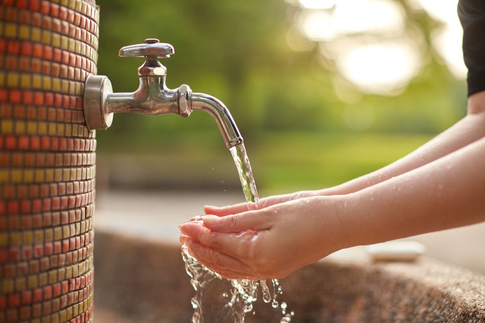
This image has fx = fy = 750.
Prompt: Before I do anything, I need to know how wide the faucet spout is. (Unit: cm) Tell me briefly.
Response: 1.3 cm

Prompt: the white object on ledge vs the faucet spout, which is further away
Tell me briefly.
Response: The white object on ledge, by depth.

